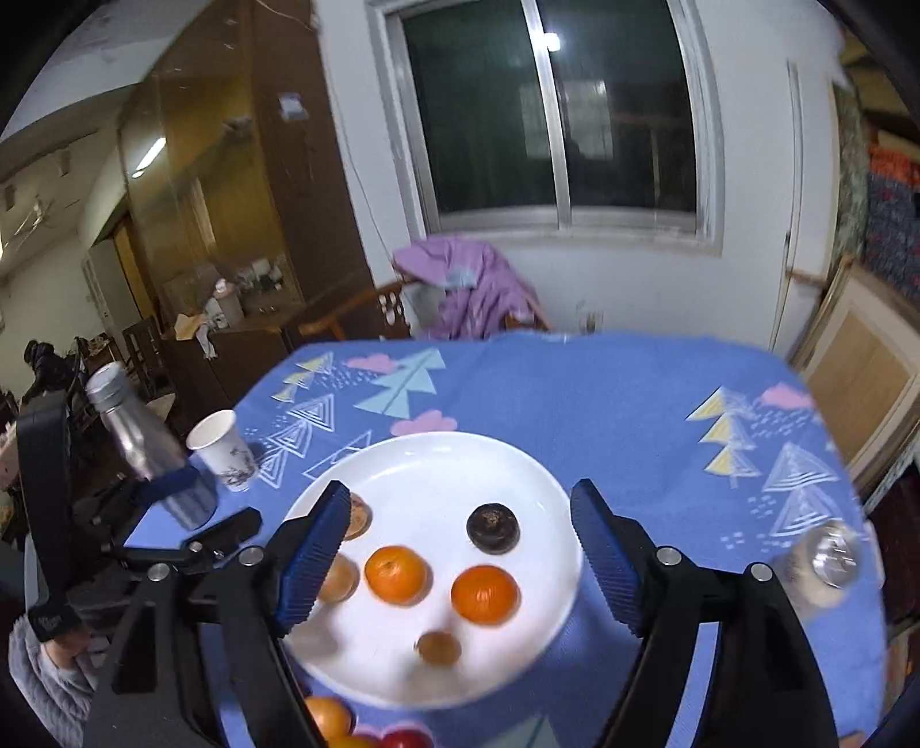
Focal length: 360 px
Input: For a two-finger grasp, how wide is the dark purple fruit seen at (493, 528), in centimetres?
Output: Probably around 4.0 cm.
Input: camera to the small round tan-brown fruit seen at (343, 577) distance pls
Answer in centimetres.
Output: Roughly 24.3 cm from the viewpoint.
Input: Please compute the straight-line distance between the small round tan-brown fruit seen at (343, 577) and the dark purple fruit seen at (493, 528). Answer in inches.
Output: Around 5.0 in.
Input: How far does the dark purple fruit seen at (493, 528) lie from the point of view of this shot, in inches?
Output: I'd say 10.4 in.
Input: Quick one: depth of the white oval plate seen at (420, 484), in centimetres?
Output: The depth is 33.7 cm.
